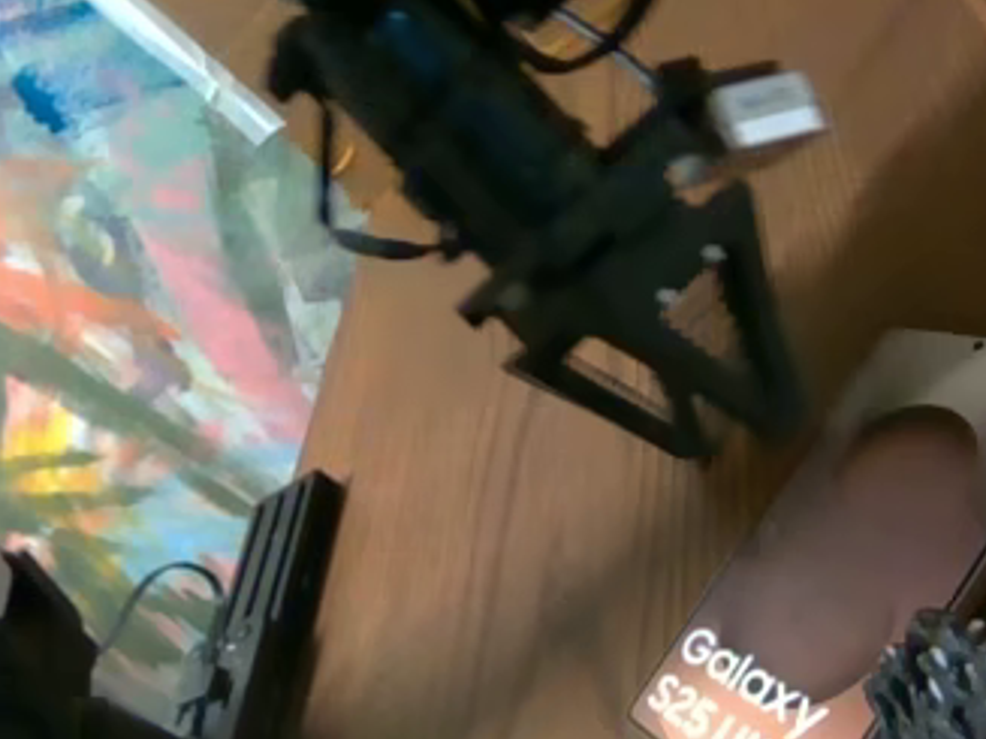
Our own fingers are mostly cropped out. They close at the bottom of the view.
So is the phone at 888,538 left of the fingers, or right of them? Right.
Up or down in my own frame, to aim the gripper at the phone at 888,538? Down.
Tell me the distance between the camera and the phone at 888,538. 11.3 inches.
